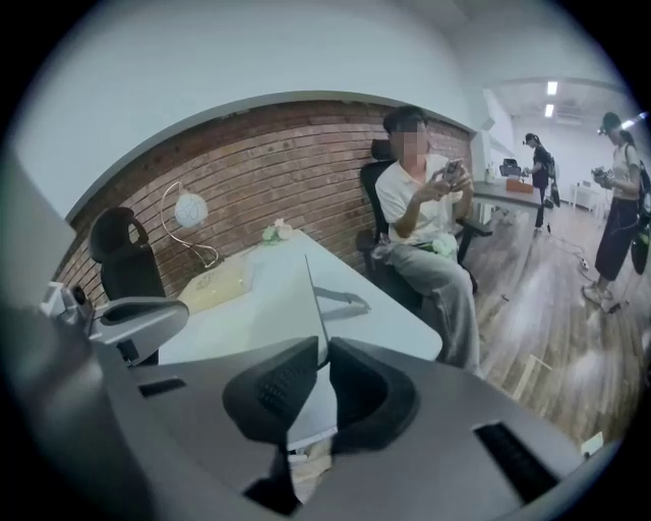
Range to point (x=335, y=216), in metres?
0.925m
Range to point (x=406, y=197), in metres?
0.651m
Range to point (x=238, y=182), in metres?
0.645m
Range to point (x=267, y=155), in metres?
0.655m
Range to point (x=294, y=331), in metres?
0.228m
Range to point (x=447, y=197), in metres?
0.620m
